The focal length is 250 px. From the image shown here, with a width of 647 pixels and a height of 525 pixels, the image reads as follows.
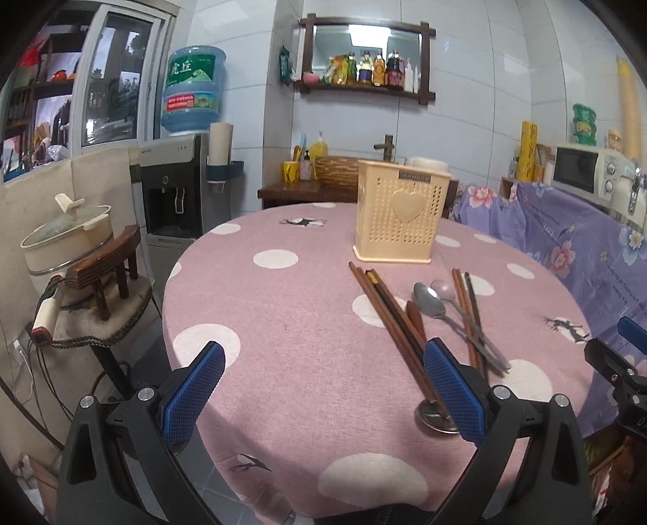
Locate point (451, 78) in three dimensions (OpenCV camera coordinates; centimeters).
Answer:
(71.9, -109.0, 94.4)

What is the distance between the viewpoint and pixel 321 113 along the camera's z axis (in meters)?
1.19

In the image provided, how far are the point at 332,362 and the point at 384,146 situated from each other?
3.942 ft

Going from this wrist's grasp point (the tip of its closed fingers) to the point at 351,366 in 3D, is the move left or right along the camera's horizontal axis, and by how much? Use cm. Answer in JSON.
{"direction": "right", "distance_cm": 2.3}

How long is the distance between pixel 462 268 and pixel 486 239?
0.28 m

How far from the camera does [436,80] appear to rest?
97.3 centimetres

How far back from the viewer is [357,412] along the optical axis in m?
0.16

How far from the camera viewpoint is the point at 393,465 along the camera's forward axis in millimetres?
119

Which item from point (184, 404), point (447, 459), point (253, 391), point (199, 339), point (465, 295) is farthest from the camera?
point (465, 295)

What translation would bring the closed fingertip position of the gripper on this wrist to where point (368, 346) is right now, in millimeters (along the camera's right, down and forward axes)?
(42, 36, 93)

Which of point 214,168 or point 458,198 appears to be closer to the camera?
point 214,168

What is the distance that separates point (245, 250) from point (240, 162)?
2.335 ft

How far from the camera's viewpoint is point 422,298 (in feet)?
0.91

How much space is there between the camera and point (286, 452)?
0.13 m

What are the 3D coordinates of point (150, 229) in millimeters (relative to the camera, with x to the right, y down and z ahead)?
(-764, -184, 885)

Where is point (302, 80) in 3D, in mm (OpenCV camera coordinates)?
(-117, -1025, 1046)

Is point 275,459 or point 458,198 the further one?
point 458,198

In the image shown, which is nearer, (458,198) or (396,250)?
(396,250)

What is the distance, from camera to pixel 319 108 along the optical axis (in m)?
1.17

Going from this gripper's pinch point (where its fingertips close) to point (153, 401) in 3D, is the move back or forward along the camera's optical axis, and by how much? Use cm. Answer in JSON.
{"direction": "back", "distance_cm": 7.2}

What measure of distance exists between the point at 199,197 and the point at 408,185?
78.9 cm

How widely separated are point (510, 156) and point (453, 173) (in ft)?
1.44

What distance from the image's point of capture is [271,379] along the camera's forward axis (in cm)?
18.2

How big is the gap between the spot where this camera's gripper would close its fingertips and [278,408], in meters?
0.08

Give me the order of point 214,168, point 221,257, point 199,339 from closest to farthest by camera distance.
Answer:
point 199,339 < point 221,257 < point 214,168

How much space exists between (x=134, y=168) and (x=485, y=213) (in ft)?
4.77

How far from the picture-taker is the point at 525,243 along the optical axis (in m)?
0.86
